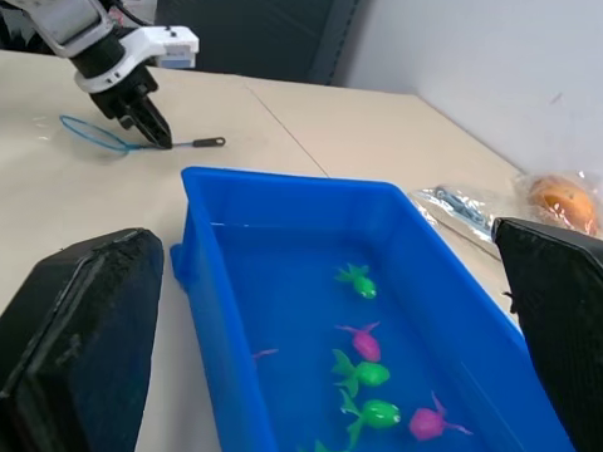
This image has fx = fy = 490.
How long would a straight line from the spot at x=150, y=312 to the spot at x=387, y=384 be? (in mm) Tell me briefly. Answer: Looks like 265 mm.
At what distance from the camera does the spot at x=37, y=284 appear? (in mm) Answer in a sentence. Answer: The depth is 67 mm.
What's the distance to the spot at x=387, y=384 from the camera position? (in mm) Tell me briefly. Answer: Approximately 322 mm.
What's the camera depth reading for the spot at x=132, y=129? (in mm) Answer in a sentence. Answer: I'd say 553 mm.
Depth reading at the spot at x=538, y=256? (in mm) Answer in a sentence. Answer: It's about 83 mm away.
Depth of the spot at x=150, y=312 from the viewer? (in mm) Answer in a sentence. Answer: It's about 87 mm away.
